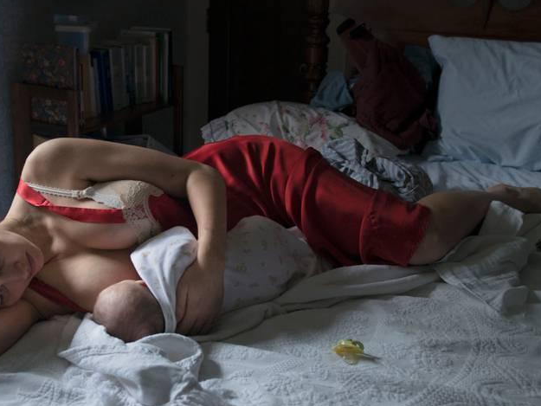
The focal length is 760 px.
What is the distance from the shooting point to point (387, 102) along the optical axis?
2.65 m

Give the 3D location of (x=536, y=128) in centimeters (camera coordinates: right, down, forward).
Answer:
(84, -24, 250)

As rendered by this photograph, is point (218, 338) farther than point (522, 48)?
No

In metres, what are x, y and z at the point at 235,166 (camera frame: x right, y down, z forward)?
(-0.09, -0.10, 2.00)

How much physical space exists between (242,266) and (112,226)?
30 cm

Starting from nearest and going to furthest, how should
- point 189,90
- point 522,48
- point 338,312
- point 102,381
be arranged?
point 102,381 → point 338,312 → point 522,48 → point 189,90

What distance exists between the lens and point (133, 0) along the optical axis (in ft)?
11.2

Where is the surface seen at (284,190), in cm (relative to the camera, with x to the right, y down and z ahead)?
(3, -3, 192)

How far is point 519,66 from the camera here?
258cm

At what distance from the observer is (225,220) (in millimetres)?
1696

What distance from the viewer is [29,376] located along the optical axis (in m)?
1.33

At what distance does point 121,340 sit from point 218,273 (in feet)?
0.84

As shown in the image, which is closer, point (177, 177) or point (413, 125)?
point (177, 177)

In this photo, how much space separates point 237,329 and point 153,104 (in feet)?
5.67

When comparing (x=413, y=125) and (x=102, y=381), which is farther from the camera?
(x=413, y=125)

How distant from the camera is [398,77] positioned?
2.68 metres

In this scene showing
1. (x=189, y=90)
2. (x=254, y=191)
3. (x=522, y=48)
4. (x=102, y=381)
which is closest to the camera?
(x=102, y=381)

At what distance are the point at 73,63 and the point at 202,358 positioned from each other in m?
1.51

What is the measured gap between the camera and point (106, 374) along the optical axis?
1.33 metres

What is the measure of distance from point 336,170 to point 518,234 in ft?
1.56

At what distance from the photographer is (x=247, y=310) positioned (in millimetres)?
1617

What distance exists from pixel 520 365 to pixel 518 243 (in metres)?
0.46

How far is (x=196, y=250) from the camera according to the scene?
1.60 meters
